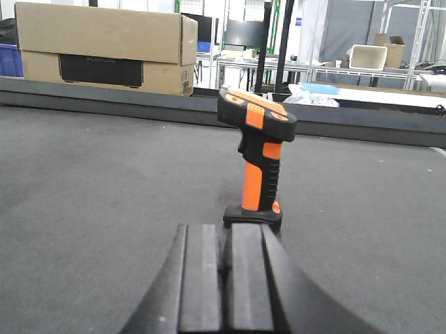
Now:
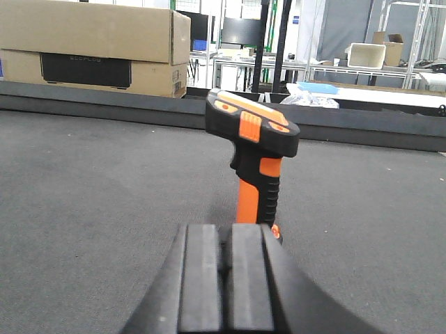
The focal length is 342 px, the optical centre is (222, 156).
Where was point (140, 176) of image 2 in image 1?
[155, 165]
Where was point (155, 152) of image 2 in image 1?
[167, 144]
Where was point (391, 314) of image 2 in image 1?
[373, 272]
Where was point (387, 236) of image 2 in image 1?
[374, 215]
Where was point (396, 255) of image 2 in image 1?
[381, 230]
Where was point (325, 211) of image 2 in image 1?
[321, 195]
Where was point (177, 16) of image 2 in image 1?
[186, 20]
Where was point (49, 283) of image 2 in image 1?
[87, 246]
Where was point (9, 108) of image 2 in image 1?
[29, 105]
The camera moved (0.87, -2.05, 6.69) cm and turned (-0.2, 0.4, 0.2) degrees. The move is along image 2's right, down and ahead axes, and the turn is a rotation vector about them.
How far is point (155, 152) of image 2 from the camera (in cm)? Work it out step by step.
Match in image 1: (167, 144)
Lens distortion: small
Corrected for the turn = (167, 144) rotated by (0.2, -0.4, -0.2) degrees = (164, 143)
Parallax in x = 164 - 155 = 9 px, too small to triangulate
Depth ≈ 73.5 cm
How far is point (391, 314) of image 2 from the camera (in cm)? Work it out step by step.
Match in image 1: (373, 272)
Lens distortion: small
Corrected for the turn = (373, 272) rotated by (0.2, -0.4, -0.2) degrees = (370, 270)
Parallax in y = 270 - 314 = -44 px
Pixels from centre = 270 - 156 = 114 px
Depth = (focal length × move down - pixels from centre × move ahead) / parallax = (342 × (-2.05) - 114 × 6.69) / (-44) = (-701.1 - 762.66) / (-44) = -1463.76 / (-44) = 33.3 cm
